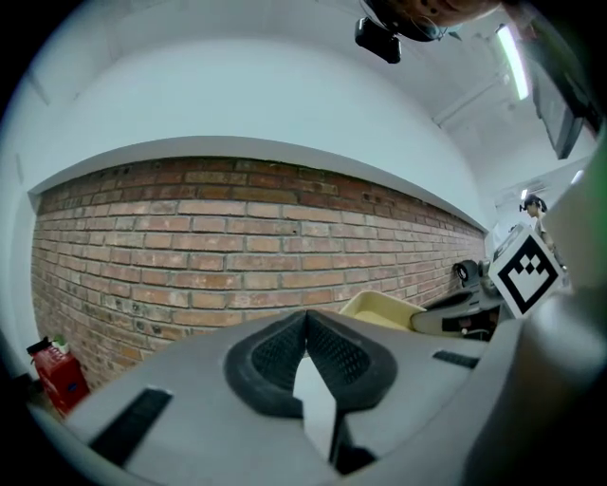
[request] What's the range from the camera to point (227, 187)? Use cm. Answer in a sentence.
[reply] I'd say 43.4 centimetres.
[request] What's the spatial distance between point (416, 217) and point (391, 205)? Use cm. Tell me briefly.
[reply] Close to 23.7 centimetres.
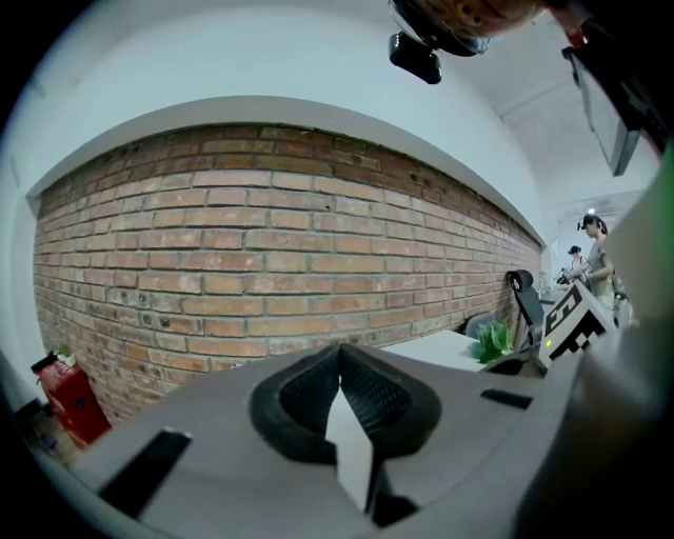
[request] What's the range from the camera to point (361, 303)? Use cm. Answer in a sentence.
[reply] I'd say 46.5 centimetres.
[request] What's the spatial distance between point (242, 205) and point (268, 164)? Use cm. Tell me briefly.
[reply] Close to 14.0 centimetres.
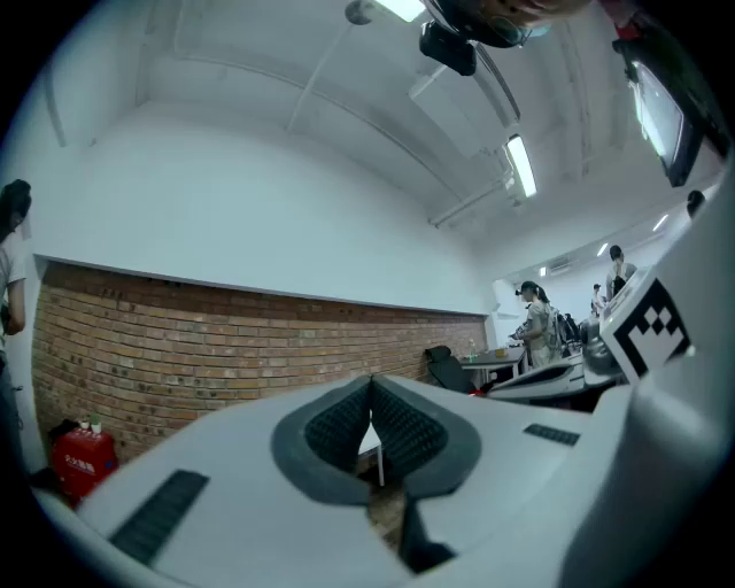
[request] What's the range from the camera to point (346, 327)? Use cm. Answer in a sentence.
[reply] I'd say 124.1 centimetres.
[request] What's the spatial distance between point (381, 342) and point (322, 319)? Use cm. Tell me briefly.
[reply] Close to 54.2 centimetres.
